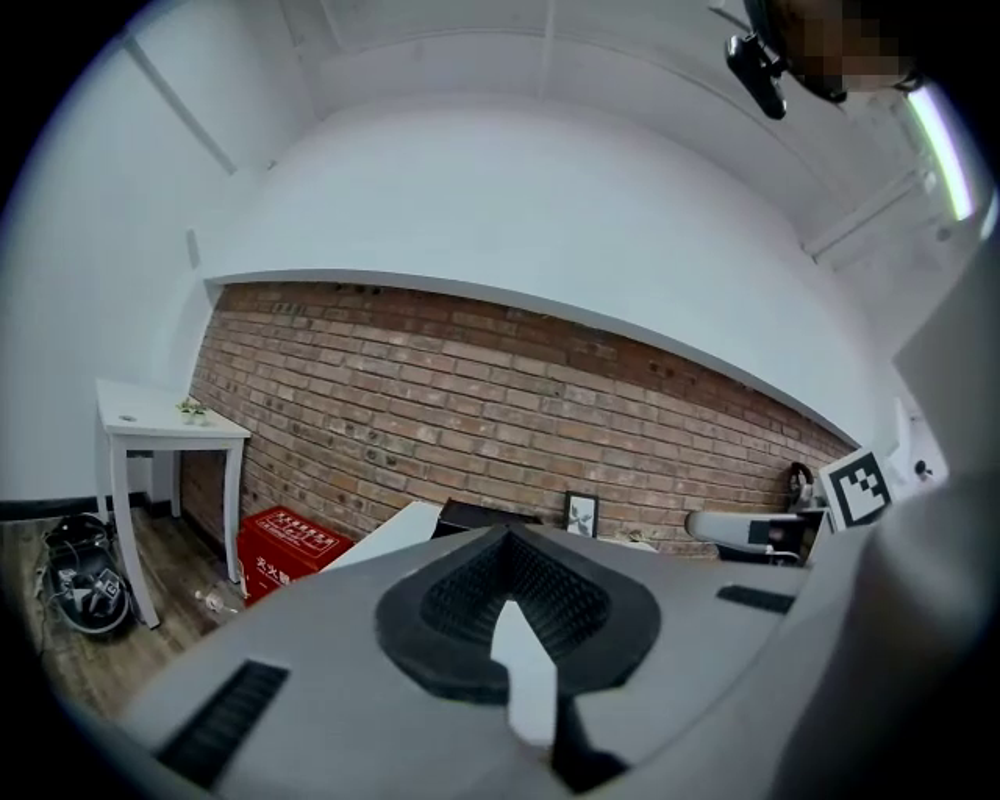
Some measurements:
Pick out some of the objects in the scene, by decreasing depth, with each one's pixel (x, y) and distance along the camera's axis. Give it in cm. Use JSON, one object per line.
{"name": "framed plant picture", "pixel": [582, 510], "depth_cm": 66.9}
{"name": "white side table", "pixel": [414, 524], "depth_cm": 54.0}
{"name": "black box", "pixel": [453, 516], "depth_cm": 48.2}

